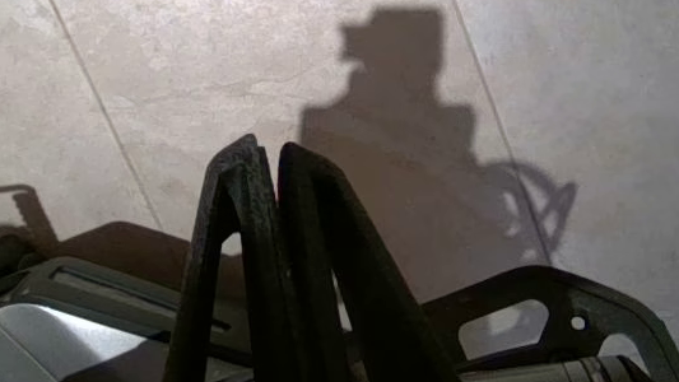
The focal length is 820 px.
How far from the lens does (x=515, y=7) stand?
694mm

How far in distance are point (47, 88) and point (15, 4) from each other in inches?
2.98

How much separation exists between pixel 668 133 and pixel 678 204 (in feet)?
0.208

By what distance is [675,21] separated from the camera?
703mm

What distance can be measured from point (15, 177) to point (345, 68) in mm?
309

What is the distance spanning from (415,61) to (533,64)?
0.310 ft

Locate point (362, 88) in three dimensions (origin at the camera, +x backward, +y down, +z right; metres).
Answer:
(-0.707, -0.086, 0.017)

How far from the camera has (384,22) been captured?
69.3 centimetres

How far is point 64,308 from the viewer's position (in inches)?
19.10

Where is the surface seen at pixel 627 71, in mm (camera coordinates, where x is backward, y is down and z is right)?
(-712, -96, 229)

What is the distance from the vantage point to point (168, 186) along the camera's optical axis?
72.2 centimetres

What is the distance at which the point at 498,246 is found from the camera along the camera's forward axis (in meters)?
0.749

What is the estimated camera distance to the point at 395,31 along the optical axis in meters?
0.695

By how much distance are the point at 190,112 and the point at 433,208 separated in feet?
0.744

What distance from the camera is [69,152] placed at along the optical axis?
27.94 inches

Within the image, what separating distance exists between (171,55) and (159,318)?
0.265m

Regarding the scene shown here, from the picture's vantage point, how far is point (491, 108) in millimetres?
716

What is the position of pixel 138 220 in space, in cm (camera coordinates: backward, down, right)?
(-73.0, 2.7, -18.3)
